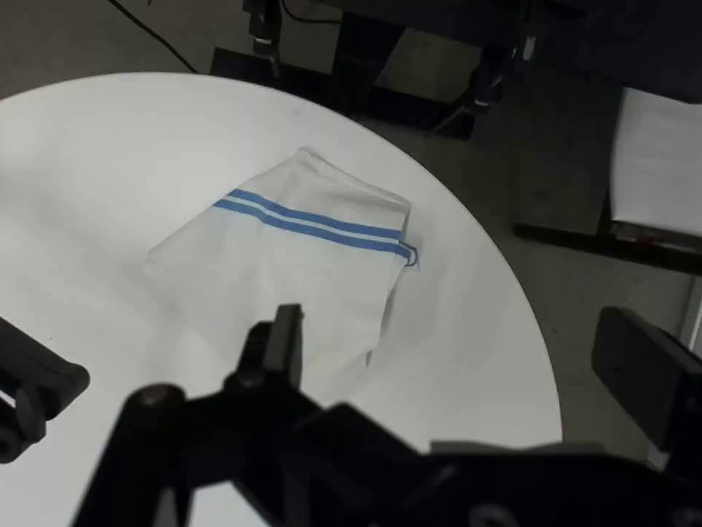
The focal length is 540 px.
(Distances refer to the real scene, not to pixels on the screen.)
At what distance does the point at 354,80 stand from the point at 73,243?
21.14 inches

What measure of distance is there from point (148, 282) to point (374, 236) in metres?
0.26

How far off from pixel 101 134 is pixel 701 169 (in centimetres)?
89.9

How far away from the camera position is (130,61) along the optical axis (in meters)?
1.27

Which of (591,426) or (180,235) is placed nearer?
(180,235)

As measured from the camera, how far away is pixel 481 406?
2.020 feet

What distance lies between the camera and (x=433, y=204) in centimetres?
57.7

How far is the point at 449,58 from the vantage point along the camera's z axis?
125.5 cm

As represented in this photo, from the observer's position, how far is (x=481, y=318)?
0.60 meters

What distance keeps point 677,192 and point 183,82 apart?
0.79 meters

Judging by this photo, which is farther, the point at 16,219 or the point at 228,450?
the point at 16,219

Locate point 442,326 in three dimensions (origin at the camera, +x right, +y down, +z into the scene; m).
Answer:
(0.103, 0.071, 0.601)

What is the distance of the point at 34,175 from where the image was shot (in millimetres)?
574

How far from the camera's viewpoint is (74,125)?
570 millimetres

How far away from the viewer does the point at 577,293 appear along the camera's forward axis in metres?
1.35

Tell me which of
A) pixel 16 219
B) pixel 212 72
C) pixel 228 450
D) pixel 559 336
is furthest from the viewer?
pixel 559 336

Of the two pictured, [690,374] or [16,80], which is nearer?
[690,374]

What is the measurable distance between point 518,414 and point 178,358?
393 millimetres

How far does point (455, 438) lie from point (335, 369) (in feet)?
0.53

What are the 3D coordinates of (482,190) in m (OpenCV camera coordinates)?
(0.316, -0.175, 1.295)

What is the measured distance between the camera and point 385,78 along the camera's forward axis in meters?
1.25

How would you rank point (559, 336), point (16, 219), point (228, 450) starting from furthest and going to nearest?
1. point (559, 336)
2. point (16, 219)
3. point (228, 450)

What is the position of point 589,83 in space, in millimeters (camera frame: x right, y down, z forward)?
(569, -428, 1286)
